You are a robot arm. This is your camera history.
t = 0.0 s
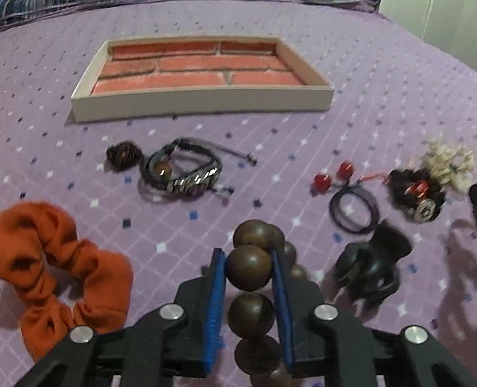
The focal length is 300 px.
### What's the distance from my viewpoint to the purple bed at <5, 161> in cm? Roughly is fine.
25

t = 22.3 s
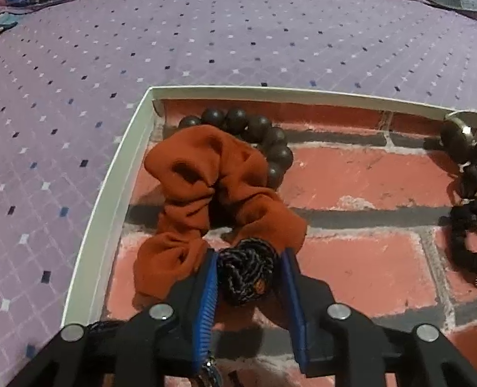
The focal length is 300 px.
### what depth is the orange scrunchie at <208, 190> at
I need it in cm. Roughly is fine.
15

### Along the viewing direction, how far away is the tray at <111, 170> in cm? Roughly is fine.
17

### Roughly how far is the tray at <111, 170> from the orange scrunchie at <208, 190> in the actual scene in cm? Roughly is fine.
6

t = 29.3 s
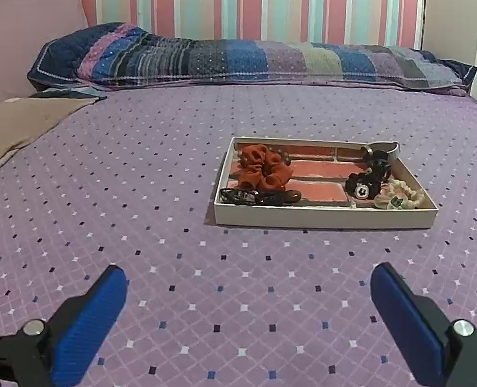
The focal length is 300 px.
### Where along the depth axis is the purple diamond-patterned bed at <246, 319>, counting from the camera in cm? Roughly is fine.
27

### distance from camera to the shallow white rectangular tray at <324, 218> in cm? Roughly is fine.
39

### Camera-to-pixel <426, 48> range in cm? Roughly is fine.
152

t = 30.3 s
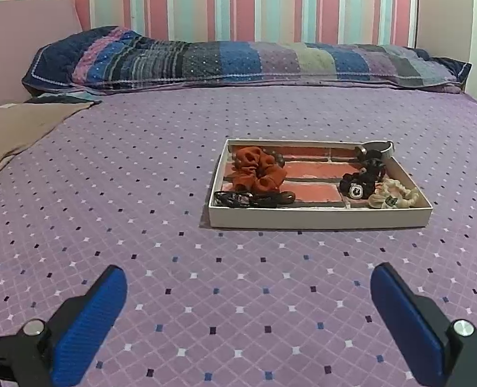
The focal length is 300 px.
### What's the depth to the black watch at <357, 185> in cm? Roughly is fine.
46

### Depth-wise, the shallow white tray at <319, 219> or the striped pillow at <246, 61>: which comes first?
shallow white tray

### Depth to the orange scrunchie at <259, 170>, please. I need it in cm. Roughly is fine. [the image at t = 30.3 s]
50

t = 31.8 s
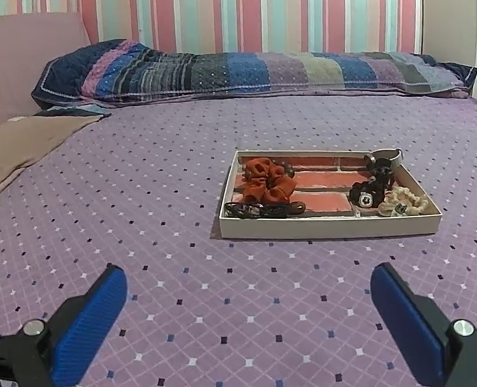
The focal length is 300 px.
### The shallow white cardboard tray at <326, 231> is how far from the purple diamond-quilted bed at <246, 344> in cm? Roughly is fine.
19

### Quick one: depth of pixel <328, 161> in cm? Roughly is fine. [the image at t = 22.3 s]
22

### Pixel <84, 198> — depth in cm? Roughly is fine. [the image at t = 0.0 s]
23

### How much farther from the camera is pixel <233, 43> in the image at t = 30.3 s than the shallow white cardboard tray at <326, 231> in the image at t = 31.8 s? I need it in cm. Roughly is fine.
103

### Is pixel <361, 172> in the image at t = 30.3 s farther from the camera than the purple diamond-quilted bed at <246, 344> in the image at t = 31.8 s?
Yes.

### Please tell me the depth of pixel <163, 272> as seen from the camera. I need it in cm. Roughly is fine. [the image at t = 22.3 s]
13

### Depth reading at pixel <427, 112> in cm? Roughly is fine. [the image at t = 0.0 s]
43

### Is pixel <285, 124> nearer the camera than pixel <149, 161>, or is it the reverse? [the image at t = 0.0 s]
pixel <149, 161>

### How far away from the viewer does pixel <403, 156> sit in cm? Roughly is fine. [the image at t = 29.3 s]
59

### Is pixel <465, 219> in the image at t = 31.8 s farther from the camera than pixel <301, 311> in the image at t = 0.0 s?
Yes.

